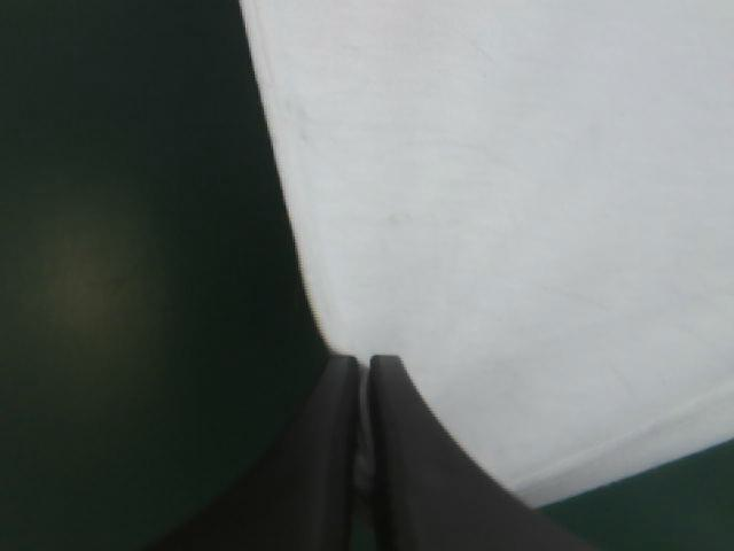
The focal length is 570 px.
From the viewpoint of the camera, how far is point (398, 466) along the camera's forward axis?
0.077m

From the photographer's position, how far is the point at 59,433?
0.238 metres

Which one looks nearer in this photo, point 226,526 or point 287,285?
point 226,526

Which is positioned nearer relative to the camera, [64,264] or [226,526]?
[226,526]

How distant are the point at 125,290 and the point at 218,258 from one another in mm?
40

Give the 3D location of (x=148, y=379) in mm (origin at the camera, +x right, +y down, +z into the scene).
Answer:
(-89, 55, 238)

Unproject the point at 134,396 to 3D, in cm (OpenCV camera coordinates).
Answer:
(-9.5, 6.2, 23.9)

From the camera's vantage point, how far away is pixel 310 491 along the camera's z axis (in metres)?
0.070

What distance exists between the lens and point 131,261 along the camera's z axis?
0.769 feet

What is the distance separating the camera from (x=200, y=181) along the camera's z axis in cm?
23.4

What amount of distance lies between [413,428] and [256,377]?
0.547ft

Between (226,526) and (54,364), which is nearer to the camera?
(226,526)

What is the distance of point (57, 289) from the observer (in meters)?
0.234

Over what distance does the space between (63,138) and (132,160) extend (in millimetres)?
28

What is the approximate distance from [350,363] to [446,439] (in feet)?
0.101

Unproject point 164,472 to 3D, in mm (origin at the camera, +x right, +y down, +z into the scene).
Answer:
(-84, 95, 242)

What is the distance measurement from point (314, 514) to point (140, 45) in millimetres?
216

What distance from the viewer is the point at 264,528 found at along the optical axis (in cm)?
6.1

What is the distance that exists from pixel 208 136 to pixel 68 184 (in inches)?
2.34

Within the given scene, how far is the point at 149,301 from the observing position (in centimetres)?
23.6

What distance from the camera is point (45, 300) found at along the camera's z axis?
0.234m
